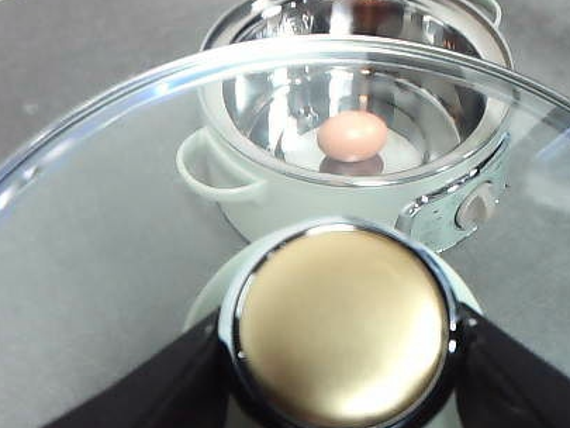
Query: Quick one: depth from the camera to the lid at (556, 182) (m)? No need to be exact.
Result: 0.56 m
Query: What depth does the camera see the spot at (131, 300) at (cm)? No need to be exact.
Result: 52 cm
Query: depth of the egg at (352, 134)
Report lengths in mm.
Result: 505 mm
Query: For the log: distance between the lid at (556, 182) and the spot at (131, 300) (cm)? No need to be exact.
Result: 38 cm
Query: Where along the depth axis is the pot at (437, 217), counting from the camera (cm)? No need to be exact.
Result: 43 cm
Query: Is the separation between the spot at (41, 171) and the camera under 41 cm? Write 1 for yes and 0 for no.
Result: 1
